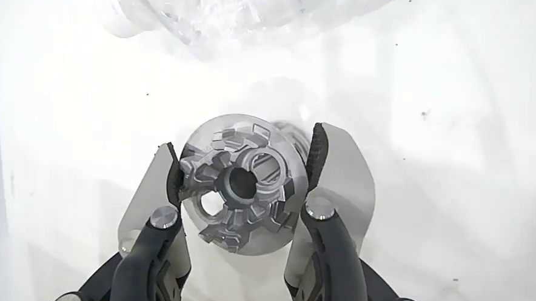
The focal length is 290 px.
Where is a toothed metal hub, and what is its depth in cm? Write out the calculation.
Location: (249, 160)
Edges: (241, 253), (245, 115)
Apparent size = sqrt((245 - 241)^2 + (253 - 115)^2) = 138 px
True size: about 5.8 cm
Distance = focal length * true size / apparent size = 290 * 5.8 / 138 = 12.2 cm
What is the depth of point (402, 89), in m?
0.13
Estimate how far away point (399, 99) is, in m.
0.13
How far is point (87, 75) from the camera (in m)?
0.22
